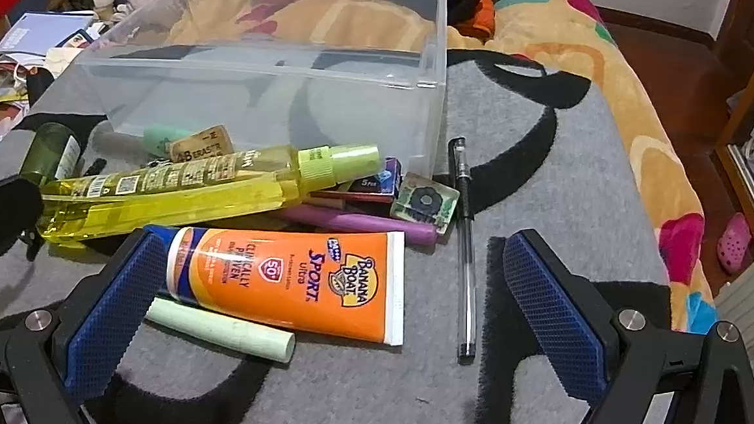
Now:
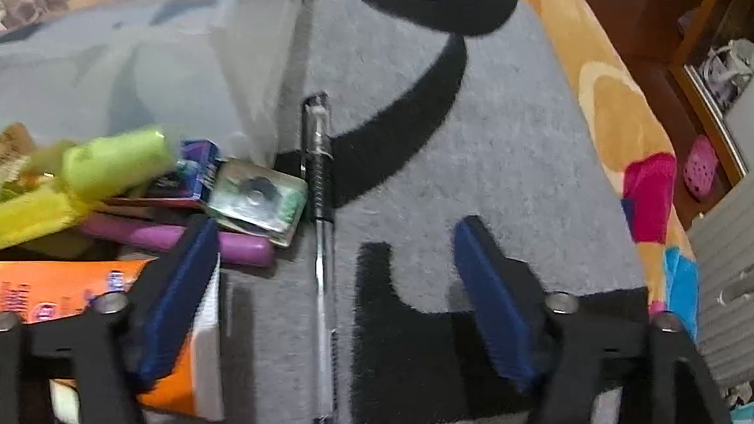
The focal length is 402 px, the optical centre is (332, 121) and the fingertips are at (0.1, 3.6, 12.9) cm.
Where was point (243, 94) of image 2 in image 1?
[427, 131]
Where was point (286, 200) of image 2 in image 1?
[445, 203]
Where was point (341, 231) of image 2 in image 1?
[477, 228]
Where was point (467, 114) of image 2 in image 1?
[557, 160]
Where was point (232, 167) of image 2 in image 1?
[409, 179]
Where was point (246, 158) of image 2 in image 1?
[419, 174]
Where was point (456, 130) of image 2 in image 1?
[550, 170]
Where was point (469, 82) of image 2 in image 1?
[559, 139]
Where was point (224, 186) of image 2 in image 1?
[403, 191]
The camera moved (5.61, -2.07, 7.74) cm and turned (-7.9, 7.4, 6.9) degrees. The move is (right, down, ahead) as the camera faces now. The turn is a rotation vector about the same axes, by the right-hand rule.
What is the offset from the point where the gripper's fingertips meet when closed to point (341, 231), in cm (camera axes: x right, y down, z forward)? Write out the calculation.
Match in image 1: (477, 228)
Lens distortion: too large to triangulate
Depth ≈ 15.3 cm
Right of the camera = (x − centre x) × depth / focal length = (341 − 332) × 15.3 / 402 = 0.3 cm
Down from the camera = (y − centre y) × depth / focal length = (231 − 121) × 15.3 / 402 = 4.2 cm
Offset = (right, down, depth) − fingertips = (0.3, 4.2, 15.3) − (0.1, 3.6, 12.9) = (0.2, 0.6, 2.4) cm
Between the fingers? no
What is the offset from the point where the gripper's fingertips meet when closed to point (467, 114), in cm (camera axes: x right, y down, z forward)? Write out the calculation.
Match in image 1: (557, 160)
Lens distortion: too large to triangulate
Depth ≈ 17.7 cm
Right of the camera ≈ 6.2 cm
Down from the camera ≈ -0.3 cm
Offset = (right, down, depth) − fingertips = (6.2, -0.3, 17.7) − (0.1, 3.6, 12.9) = (6.1, -3.9, 4.8) cm
Between the fingers? no
